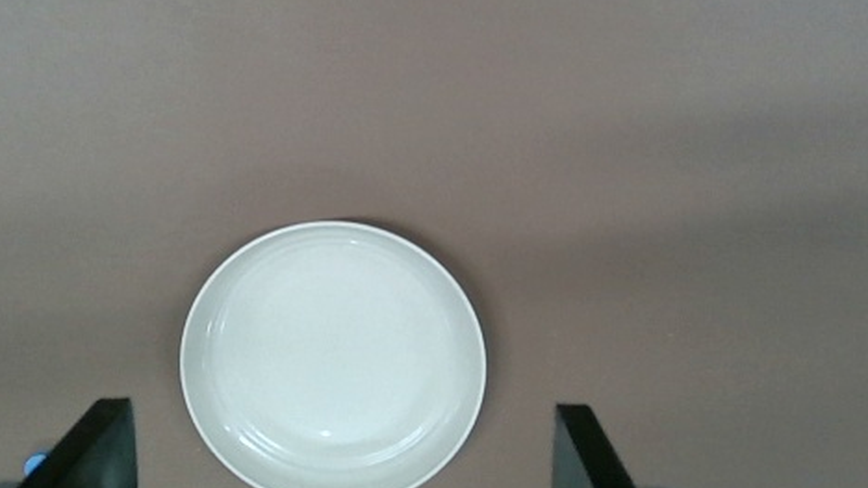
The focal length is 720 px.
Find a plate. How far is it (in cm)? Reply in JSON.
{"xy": [332, 368], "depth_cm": 48.0}
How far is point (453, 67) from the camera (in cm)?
45.2
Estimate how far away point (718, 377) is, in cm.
48.1
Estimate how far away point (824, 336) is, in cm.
47.5
